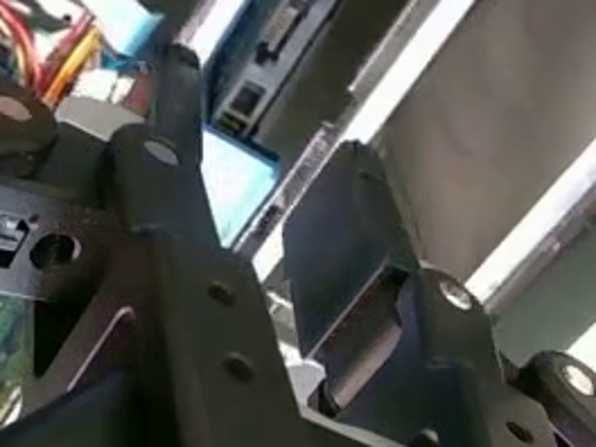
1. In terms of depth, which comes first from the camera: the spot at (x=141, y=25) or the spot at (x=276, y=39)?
The spot at (x=141, y=25).
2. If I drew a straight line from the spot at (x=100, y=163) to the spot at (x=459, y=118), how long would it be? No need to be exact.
21 cm.
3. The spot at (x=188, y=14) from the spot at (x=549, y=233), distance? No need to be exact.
10 cm.
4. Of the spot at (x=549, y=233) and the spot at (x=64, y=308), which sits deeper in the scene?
The spot at (x=549, y=233).
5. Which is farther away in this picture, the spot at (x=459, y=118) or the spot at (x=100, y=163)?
The spot at (x=459, y=118).
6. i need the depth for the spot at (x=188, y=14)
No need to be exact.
14 cm.
